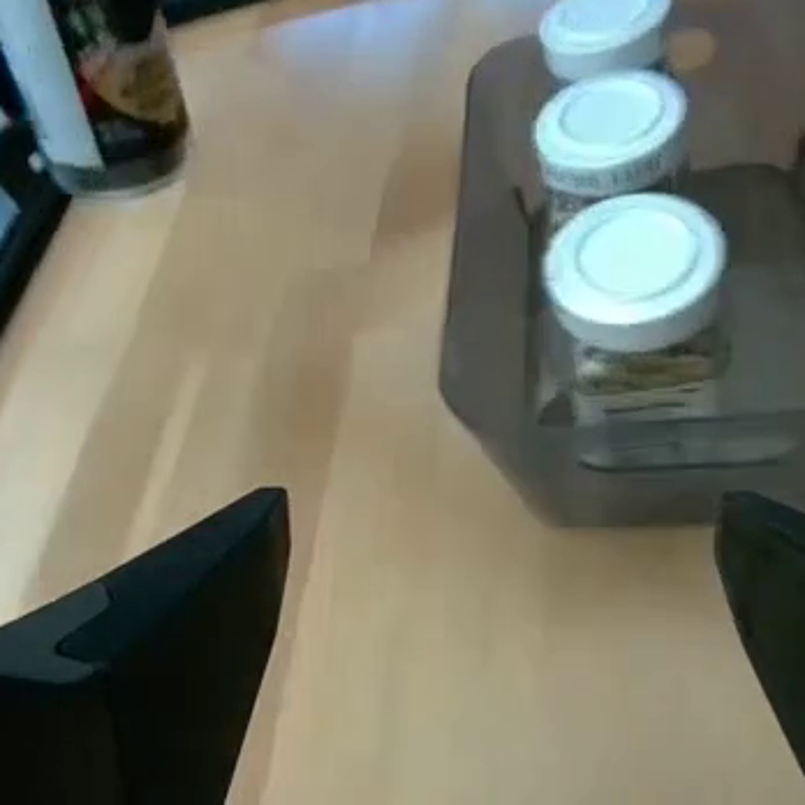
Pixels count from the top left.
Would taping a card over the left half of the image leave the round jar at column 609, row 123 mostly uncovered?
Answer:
yes
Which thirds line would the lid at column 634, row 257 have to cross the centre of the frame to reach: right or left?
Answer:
left
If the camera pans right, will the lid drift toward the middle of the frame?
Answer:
yes
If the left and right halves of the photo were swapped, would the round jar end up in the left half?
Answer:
yes
